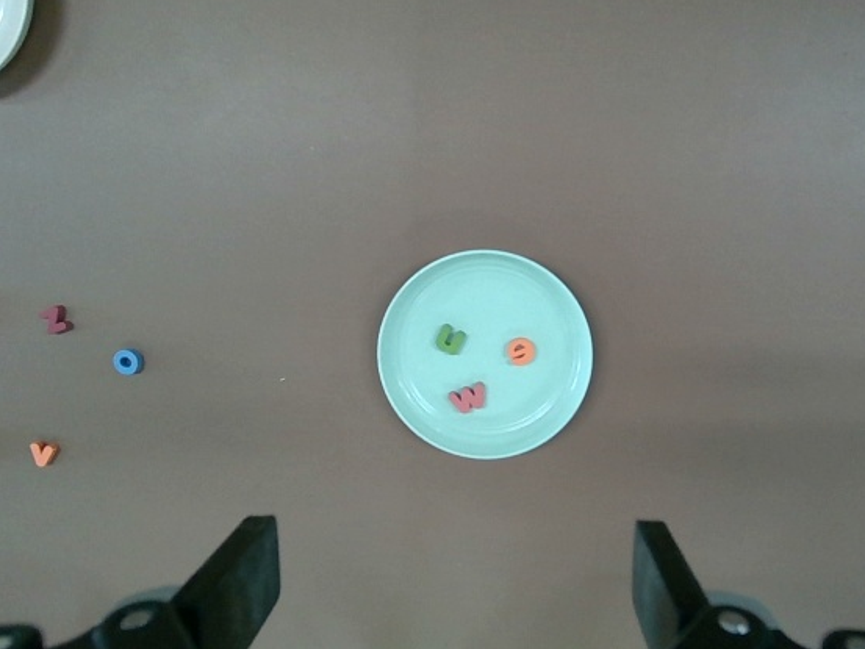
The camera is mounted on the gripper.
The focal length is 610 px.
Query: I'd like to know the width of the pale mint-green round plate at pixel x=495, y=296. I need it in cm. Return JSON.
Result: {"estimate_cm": 19.8}
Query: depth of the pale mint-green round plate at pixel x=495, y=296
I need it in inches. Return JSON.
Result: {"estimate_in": 22.2}
